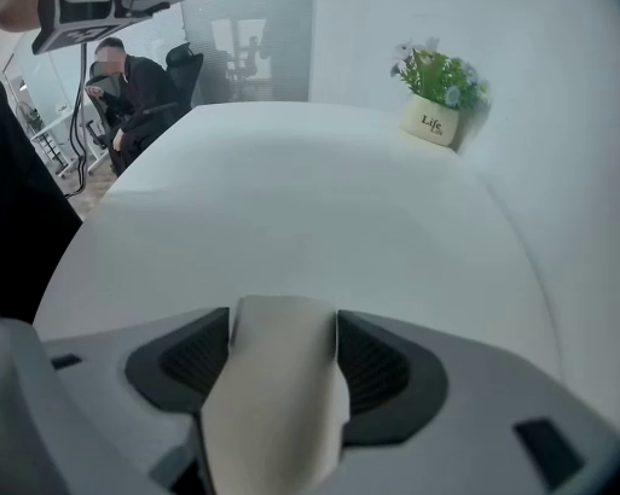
| the white table located at column 305, row 193 distance to camera | 19 centimetres |
| direct distance pixel column 444, row 102–pixel column 156, row 196 | 48 centimetres |
| depth to the small potted plant | 22 centimetres |
| d_depth(pixel column 254, row 71, pixel column 178, row 172) | 65 centimetres |
